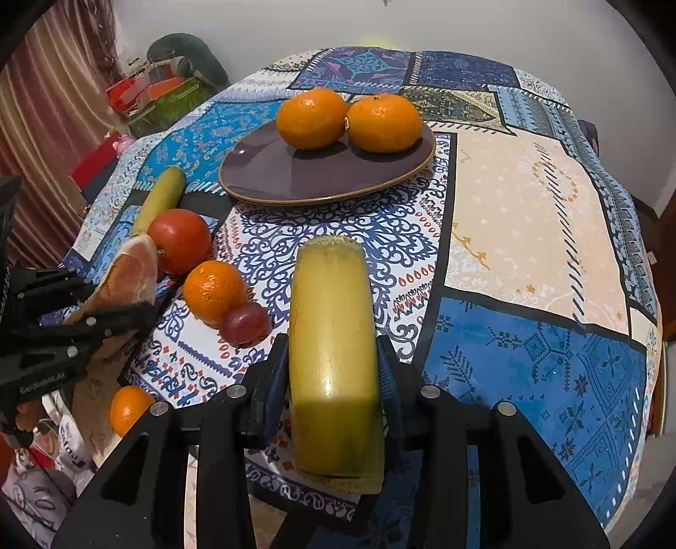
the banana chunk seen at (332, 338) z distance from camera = 99 millimetres
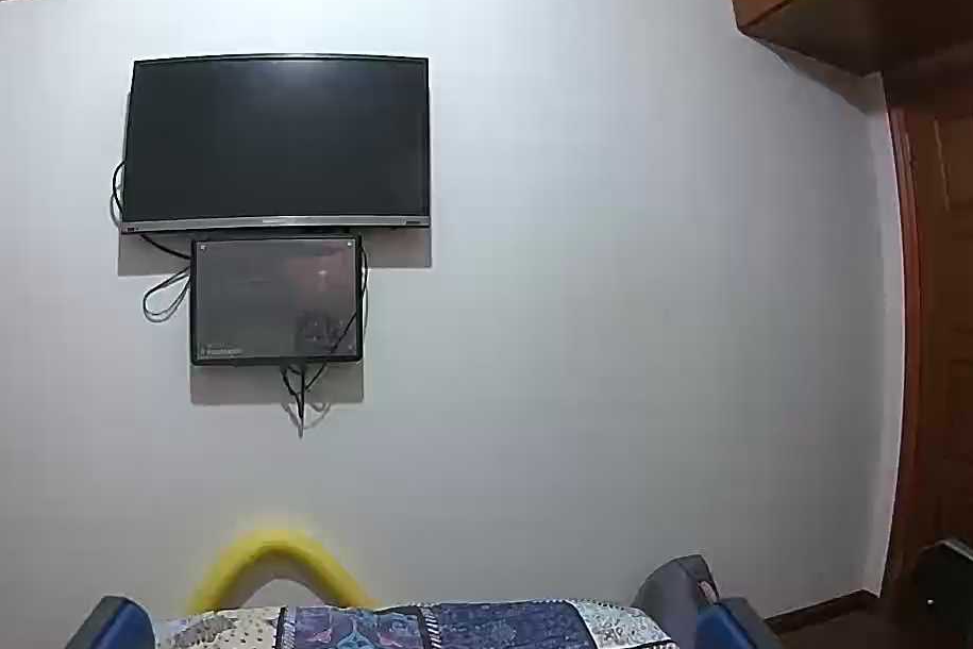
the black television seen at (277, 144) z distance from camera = 1411 millimetres
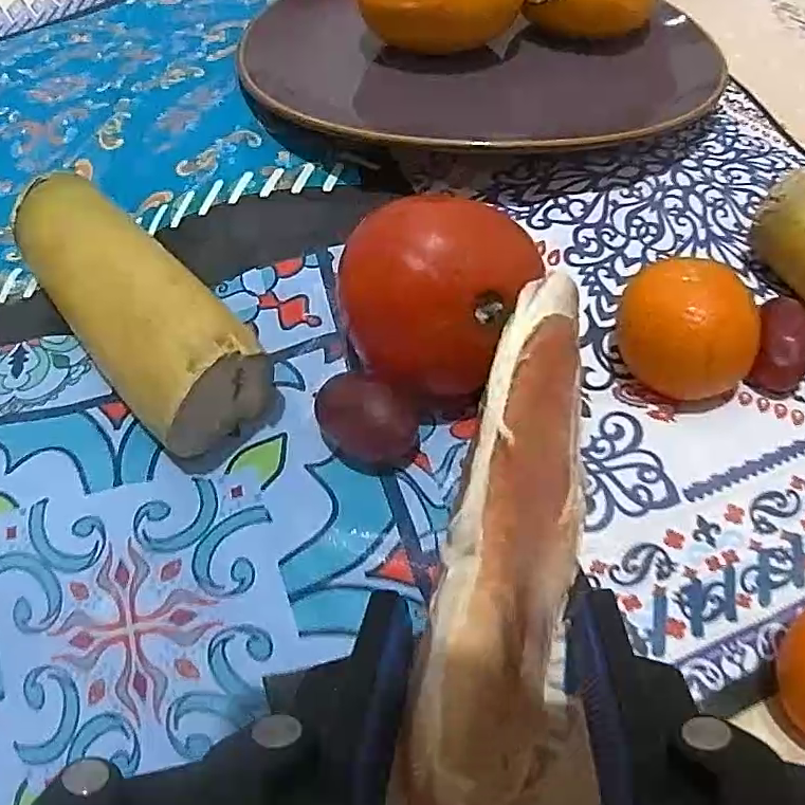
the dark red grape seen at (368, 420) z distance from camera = 142 millimetres
